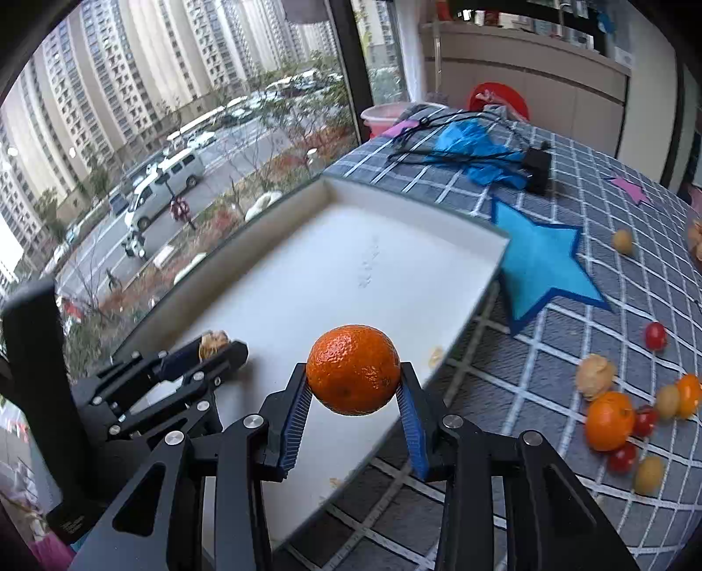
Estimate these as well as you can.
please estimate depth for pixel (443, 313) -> 18.2 centimetres
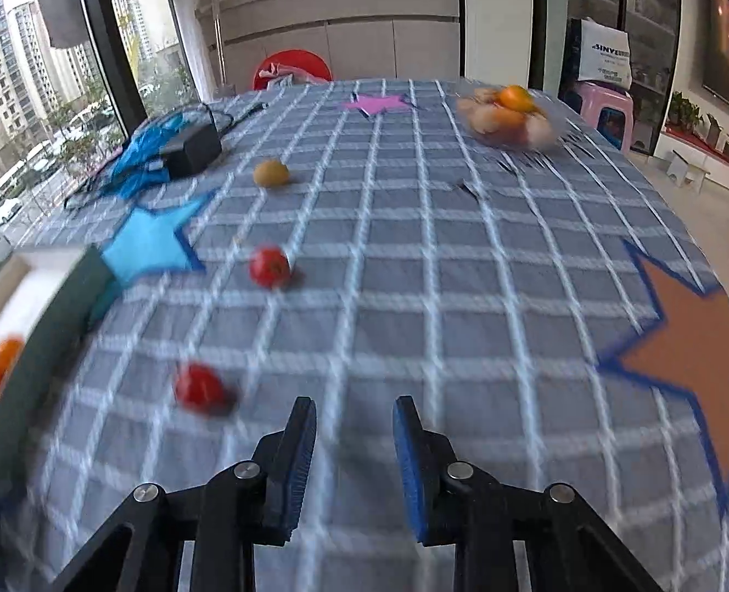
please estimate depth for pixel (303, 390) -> 14.6 centimetres
